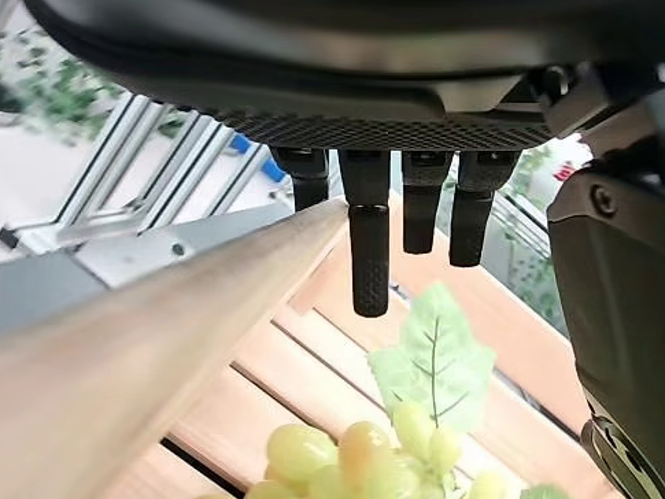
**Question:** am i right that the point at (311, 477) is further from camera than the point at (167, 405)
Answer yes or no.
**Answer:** Yes.

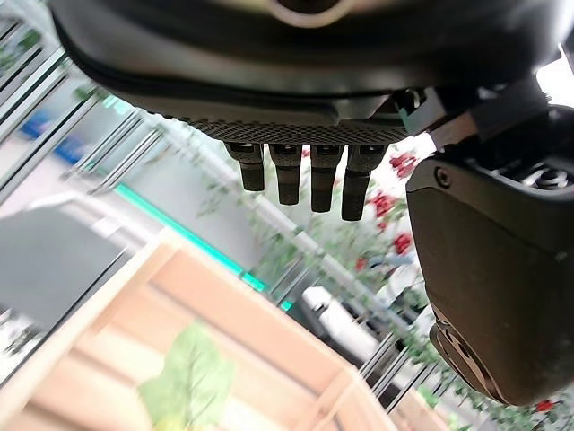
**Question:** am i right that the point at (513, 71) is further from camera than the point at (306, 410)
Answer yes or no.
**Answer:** No.

